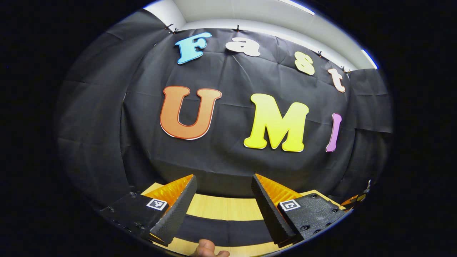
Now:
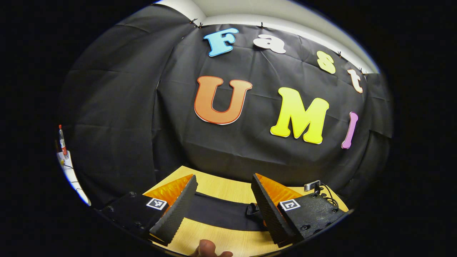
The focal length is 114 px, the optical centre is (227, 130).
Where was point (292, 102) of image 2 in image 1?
[266, 109]
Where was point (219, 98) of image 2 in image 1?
[185, 110]
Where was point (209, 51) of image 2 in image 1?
[178, 58]
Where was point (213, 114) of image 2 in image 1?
[180, 129]
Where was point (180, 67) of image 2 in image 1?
[148, 76]
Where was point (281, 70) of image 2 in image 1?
[254, 75]
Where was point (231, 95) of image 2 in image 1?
[199, 106]
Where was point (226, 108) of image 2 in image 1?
[193, 121]
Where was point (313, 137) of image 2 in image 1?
[293, 145]
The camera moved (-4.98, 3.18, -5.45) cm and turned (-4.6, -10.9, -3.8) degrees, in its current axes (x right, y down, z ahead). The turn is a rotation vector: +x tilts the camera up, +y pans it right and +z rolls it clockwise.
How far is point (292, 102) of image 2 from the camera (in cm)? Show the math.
Match in image 1: (266, 109)
Lens distortion: too large to triangulate
Depth by eye ≈ 52.9 cm
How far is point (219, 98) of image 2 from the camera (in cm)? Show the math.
Match in image 1: (185, 110)
Lens distortion: too large to triangulate
Depth by eye ≈ 60.1 cm
